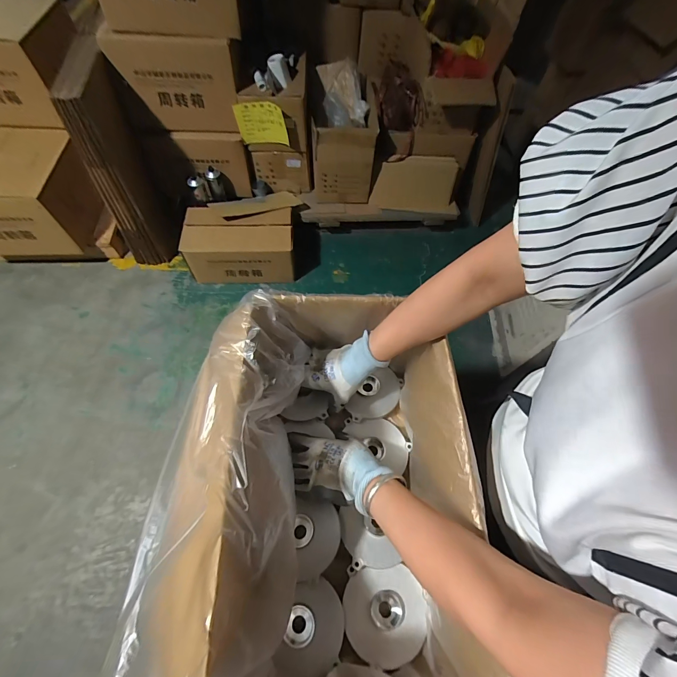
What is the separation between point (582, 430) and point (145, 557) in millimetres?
404

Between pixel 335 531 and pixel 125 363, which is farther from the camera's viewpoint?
pixel 125 363

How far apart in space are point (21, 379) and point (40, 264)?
61.2cm

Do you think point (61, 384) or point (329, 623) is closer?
point (329, 623)

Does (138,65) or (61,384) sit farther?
(61,384)

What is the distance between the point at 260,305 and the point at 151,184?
1317 millimetres

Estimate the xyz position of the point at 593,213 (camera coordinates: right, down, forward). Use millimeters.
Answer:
(172, -85, 222)

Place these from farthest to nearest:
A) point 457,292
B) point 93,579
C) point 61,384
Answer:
1. point 61,384
2. point 93,579
3. point 457,292

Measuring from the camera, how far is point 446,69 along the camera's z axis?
1.305m

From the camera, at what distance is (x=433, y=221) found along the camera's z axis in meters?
1.612

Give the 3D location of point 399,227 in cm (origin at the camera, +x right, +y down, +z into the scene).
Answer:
(31.5, -57.3, 169.8)

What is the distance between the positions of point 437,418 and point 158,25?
1.500 meters

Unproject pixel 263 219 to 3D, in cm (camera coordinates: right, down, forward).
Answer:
(-31.9, -50.2, 139.2)

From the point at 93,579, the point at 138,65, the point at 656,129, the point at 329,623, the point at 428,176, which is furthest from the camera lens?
the point at 428,176

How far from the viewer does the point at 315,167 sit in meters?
1.434

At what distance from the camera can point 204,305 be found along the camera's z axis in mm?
1432

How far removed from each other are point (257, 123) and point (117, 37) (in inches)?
18.79

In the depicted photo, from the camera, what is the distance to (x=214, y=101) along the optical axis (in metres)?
1.250

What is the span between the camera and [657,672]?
14.0 cm

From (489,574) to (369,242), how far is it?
63.18 inches

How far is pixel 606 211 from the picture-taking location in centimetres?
21.9

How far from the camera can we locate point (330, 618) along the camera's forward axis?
0.428 meters

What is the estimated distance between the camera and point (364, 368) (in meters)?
0.451
